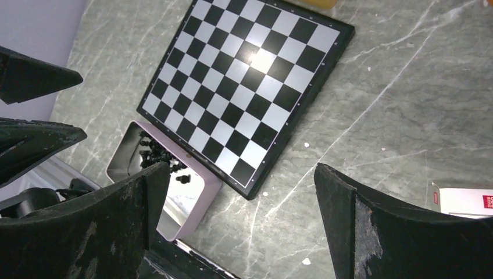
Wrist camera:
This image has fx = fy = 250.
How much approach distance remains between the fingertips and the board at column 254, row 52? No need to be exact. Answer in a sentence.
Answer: Along the gripper's pointing direction, the board at column 254, row 52 lies ahead of the fingertips by 27 centimeters.
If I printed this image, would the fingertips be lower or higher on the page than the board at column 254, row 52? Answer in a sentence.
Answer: In the image, the fingertips appear lower than the board at column 254, row 52.
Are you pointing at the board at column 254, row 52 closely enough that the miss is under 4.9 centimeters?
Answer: nope
